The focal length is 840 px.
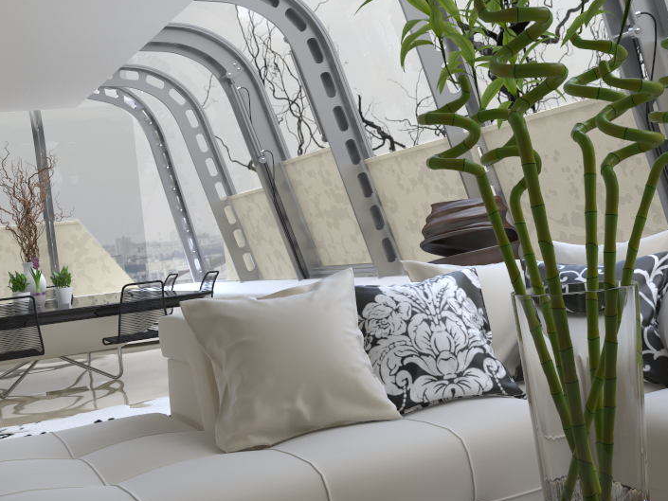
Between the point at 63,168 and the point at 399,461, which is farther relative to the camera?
the point at 63,168

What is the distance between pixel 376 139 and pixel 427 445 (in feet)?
15.6

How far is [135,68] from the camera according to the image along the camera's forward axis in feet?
30.5

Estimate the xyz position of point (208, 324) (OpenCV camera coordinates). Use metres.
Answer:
(-0.41, 0.24, 2.74)

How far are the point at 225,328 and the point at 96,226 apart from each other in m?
8.90

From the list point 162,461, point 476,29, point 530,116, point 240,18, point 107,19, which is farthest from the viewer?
point 240,18

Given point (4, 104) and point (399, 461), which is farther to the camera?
point (4, 104)

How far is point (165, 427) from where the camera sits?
2976mm

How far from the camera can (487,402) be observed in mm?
2707

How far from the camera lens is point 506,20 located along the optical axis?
122cm

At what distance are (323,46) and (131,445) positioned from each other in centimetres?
491

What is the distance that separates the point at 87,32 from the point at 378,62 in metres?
2.28

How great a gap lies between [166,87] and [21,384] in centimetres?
358

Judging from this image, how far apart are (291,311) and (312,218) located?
558cm

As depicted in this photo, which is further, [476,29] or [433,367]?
[433,367]

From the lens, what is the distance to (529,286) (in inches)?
128

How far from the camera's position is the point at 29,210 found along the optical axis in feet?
26.6

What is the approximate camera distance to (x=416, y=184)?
657cm

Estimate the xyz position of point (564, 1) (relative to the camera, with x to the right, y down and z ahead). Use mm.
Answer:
(1320, -1429, 4788)

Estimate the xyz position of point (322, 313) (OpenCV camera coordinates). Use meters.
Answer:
(-0.04, 0.20, 2.71)

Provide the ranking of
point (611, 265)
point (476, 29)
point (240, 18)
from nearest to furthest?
point (611, 265)
point (476, 29)
point (240, 18)

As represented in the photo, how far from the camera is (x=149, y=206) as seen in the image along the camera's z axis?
36.9ft

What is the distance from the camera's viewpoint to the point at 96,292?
11288 millimetres
